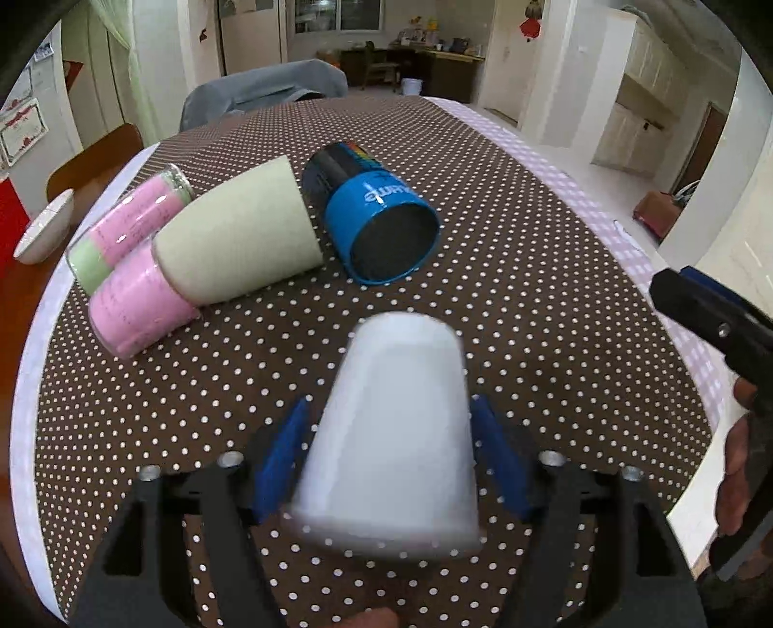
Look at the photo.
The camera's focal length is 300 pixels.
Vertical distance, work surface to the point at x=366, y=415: 59 mm.
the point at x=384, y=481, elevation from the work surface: 62 mm.
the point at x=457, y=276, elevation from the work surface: 0 mm.
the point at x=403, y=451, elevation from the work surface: 61 mm.
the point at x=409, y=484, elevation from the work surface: 63 mm.
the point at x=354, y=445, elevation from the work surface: 59 mm.
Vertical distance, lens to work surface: 142 mm.
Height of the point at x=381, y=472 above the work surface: 62 mm.
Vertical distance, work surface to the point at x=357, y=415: 58 mm.
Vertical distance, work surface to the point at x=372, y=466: 61 mm.
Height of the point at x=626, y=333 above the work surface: 0 mm.
